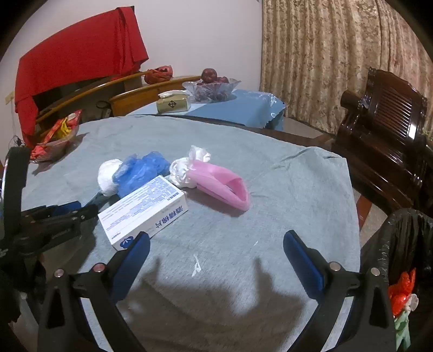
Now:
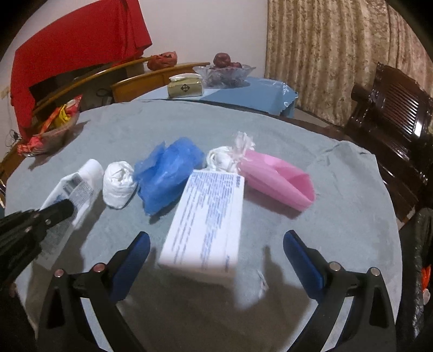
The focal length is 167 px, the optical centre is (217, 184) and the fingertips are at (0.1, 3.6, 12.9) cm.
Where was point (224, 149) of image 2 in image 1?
[183, 160]
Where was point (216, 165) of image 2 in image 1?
[175, 172]
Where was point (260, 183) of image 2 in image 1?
[203, 187]
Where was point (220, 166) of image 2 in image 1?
[177, 174]
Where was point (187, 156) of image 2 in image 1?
[152, 165]
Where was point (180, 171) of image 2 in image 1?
[146, 175]
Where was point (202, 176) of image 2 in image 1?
[159, 181]
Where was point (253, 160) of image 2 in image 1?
[197, 169]
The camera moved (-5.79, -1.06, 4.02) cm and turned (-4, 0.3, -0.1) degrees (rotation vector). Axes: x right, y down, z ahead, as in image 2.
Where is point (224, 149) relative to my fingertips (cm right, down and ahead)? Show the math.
In image 1: (183, 160)
Lens distortion: small
With the camera's turn undone = (183, 160) rotated by (4, -0.3, 0.1) degrees = (182, 148)
Parallax in x = 182 − 224 = -42 px
Pixels from centre = 182 − 217 = -35 px
Depth = (focal length × move right − pixels from centre × move ahead) ÷ parallax = (167 × (-5.79) − (-35) × 4.02) ÷ (-42) = (-966.93 − (-140.7)) ÷ (-42) = -826.23 ÷ (-42) = 19.7 cm
Right of the camera ≈ 0.9 cm
Down from the camera ≈ -4.3 cm
From the fingertips = (right, down, depth) − fingertips = (0.9, -4.3, 19.7) − (0.1, 3.6, 12.9) = (0.8, -7.9, 6.8) cm
Between the fingers? no
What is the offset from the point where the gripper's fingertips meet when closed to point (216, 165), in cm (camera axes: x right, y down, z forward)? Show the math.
In image 1: (175, 172)
Lens distortion: small
With the camera's turn undone = (175, 172) rotated by (4, -0.3, 0.1) degrees = (174, 160)
Parallax in x = 174 − 216 = -42 px
Pixels from centre = 174 − 217 = -43 px
Depth = (focal length × move right − pixels from centre × move ahead) ÷ parallax = (167 × (-5.79) − (-43) × 4.02) ÷ (-42) = (-966.93 − (-172.86)) ÷ (-42) = -794.07 ÷ (-42) = 18.9 cm
Right of the camera = (x − centre x) × depth ÷ focal length = (216 − 217) × 18.9 ÷ 167 = -0.1 cm
Down from the camera = (y − centre y) × depth ÷ focal length = (165 − 184) × 18.9 ÷ 167 = -2.2 cm
From the fingertips = (right, down, depth) − fingertips = (-0.1, -2.2, 18.9) − (0.1, 3.6, 12.9) = (-0.2, -5.8, 6.0) cm
Between the fingers? no
